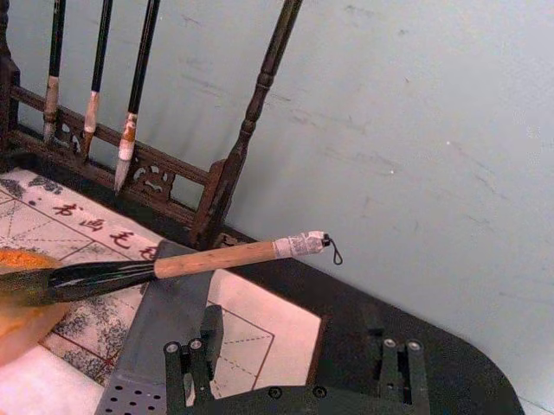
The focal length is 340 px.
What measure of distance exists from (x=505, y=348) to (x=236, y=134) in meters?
0.424

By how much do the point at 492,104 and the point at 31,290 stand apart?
42.8 cm

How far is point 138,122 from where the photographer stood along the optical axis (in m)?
0.449

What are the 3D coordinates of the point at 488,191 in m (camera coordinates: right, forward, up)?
(0.227, 0.359, 0.017)

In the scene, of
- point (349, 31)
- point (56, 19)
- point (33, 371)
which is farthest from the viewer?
point (349, 31)

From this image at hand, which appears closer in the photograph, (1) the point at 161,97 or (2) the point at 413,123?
(2) the point at 413,123

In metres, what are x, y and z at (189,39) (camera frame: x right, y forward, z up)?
(-0.099, 0.392, 0.195)

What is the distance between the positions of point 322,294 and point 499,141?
0.812 ft

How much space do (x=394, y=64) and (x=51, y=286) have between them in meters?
0.363

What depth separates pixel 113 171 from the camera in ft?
1.542

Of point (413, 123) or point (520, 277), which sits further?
point (520, 277)

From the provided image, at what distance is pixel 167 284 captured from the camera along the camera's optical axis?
9.50 inches

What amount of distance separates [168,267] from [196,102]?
252 mm

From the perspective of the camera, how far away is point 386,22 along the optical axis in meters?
0.331

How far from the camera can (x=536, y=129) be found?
32.7 centimetres

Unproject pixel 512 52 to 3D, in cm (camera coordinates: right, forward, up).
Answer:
(21.8, 31.1, 14.4)

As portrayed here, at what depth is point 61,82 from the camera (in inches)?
18.07

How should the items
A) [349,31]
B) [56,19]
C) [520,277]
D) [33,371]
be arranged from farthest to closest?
[520,277]
[349,31]
[56,19]
[33,371]

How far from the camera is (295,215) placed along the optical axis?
433 mm

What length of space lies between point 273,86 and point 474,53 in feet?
0.660

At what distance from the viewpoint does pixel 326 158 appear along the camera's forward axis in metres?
0.397

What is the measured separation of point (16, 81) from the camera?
1.081 feet

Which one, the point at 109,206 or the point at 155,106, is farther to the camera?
the point at 155,106
